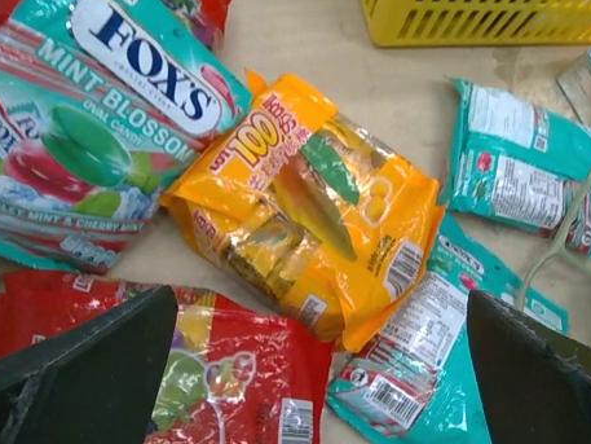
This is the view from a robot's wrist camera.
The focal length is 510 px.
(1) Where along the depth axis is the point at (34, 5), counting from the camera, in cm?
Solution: Its depth is about 25.4 cm.
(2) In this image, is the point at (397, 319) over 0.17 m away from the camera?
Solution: Yes
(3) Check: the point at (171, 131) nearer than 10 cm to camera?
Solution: No
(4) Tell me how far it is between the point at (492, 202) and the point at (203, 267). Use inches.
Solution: Roughly 8.9 in in a straight line.
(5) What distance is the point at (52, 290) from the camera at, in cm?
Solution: Maybe 29.0 cm.
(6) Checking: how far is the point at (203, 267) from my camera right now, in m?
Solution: About 0.358 m.
